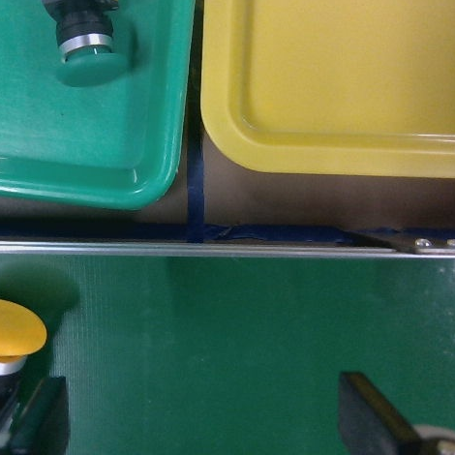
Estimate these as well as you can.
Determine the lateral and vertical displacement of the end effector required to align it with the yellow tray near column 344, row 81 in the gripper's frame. right 8.8 centimetres, then up 12.6 centimetres
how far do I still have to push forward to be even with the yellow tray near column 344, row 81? roughly 10.9 centimetres
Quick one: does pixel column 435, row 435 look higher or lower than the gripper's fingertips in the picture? lower
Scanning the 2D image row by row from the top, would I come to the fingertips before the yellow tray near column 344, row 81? no
